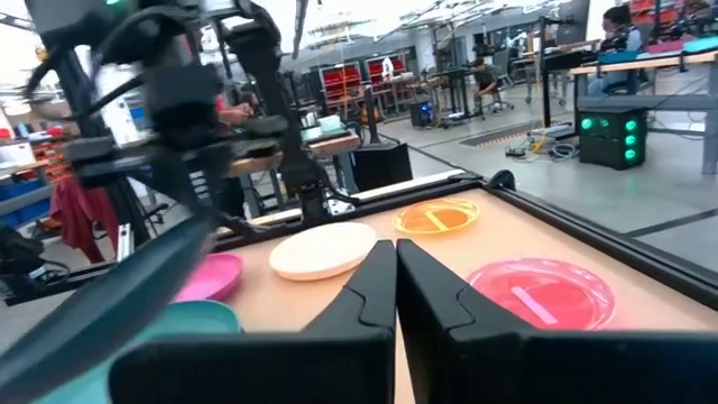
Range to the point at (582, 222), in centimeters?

about 54.0 centimeters

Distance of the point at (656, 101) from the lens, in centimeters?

about 267.0 centimeters

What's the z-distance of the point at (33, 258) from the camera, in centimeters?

about 71.8 centimeters

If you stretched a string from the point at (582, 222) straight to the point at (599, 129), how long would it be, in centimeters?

about 307.1 centimeters

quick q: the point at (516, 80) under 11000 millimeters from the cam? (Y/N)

Y

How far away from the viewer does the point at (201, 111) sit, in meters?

about 0.299 meters

